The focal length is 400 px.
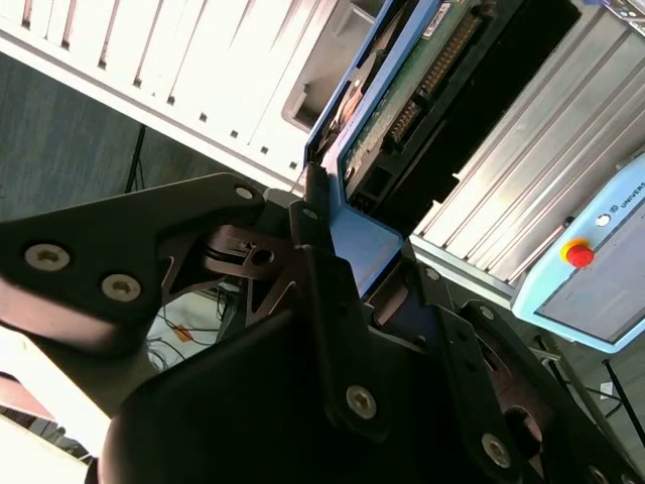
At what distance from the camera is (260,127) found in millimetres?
474

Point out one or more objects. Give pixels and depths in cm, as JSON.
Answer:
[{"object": "red button", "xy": [578, 256], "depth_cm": 49.4}, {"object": "disk", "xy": [403, 106], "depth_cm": 12.2}]

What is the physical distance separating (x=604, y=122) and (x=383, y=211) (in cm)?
47.6

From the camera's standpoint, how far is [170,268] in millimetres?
93

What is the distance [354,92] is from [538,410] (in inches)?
6.27

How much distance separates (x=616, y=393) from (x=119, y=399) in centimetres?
241.3

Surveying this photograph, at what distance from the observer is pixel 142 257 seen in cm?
7.6

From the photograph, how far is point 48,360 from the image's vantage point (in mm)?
63

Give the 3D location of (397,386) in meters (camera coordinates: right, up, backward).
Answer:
(0.015, -0.030, -0.081)

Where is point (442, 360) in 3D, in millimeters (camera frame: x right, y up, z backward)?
(27, -27, -89)

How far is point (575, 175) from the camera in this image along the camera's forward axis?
1.645 feet

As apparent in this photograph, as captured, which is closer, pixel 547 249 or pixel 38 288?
pixel 38 288

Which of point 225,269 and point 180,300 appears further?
point 180,300

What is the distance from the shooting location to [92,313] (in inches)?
2.48

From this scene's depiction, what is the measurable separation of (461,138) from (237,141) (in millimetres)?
402

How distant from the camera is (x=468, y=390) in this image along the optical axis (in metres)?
0.08

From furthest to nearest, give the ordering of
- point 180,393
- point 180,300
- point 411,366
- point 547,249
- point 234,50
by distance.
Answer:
1. point 180,300
2. point 547,249
3. point 234,50
4. point 411,366
5. point 180,393

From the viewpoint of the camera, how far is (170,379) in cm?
6.1
